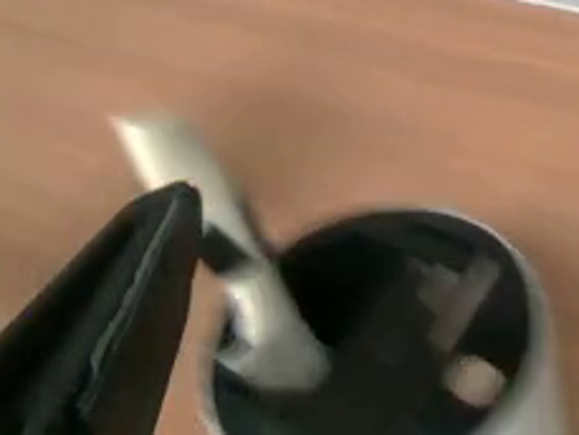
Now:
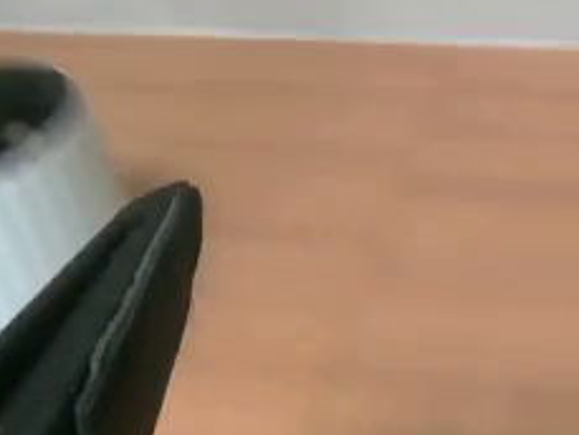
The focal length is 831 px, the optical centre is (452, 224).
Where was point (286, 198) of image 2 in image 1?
out of view
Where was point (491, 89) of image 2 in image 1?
out of view
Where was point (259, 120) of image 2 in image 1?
out of view
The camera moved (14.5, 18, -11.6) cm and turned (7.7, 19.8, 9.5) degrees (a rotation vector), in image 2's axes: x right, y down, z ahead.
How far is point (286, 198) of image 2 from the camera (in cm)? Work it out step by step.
In image 1: out of view, so can't triangulate
Depth by eye ≈ 67.6 cm
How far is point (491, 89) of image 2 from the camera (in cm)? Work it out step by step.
In image 1: out of view, so can't triangulate
Depth by eye ≈ 80.3 cm
